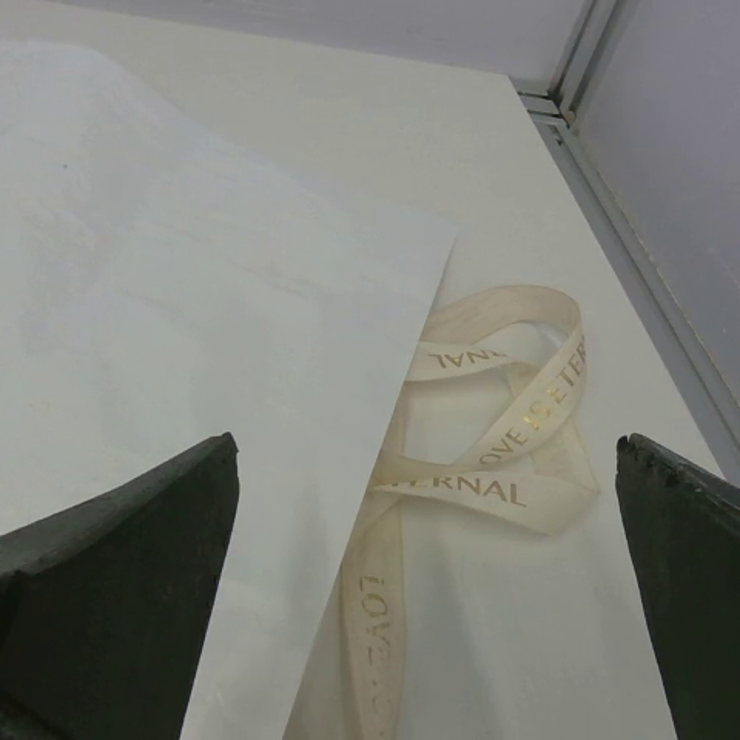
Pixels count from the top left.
fingertip distance (the cream ribbon at 543,404): 15cm
